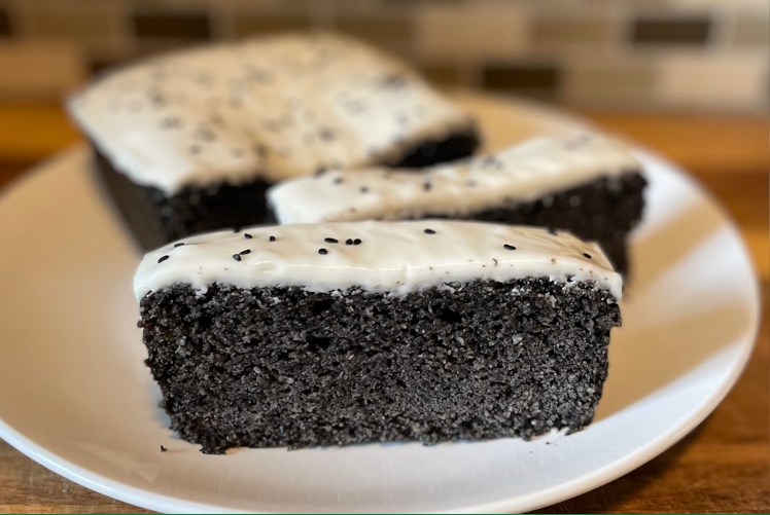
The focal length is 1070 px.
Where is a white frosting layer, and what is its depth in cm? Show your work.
Position in the image: (373, 257)
Edge pixels: (142, 261), (603, 257)
Apparent size = √((603 - 142)² + (261 - 257)²) = 461 px
True size ≈ 10.6 cm
Depth = focal length · true size / apparent size = 1070 · 10.6 / 461 = 24.6 cm
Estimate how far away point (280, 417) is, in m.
0.259
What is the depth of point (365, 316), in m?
0.249
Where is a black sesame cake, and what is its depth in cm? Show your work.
Position in the image: (378, 331)
Edge pixels: (143, 335), (617, 323)
Apparent size = √((617 - 143)² + (335 - 323)²) = 474 px
True size ≈ 11.1 cm
Depth = focal length · true size / apparent size = 1070 · 11.1 / 474 = 25.1 cm
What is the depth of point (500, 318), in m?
0.250
